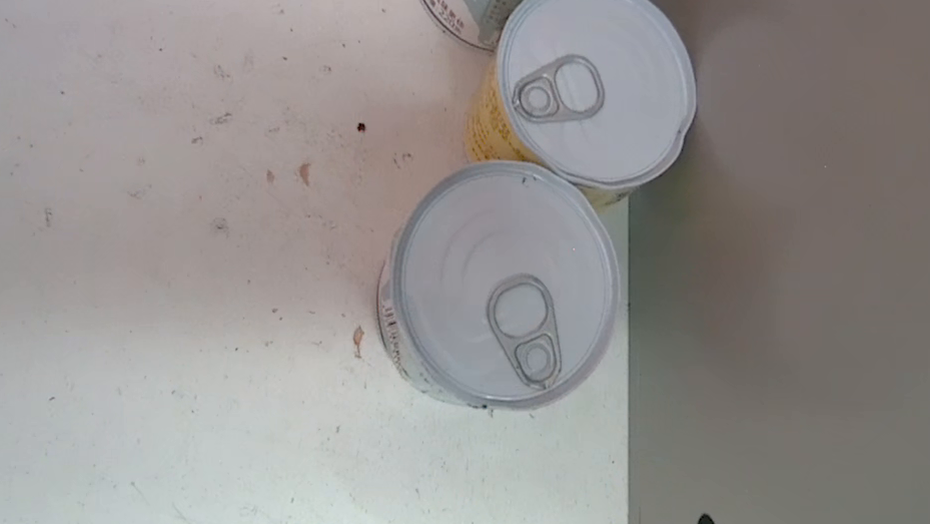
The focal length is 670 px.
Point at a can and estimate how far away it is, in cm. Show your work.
Location: (500, 268)
Opposite edges: (378, 285), (619, 285)
Span in pixels = 619 − 378 = 241 px
Real span ≈ 7.7 cm
Depth = focal length × real span ÷ span in pixels = 670 × 7.7 ÷ 241 = 21.4 cm
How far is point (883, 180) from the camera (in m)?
0.160
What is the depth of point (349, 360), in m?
0.251
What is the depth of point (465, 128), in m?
0.277
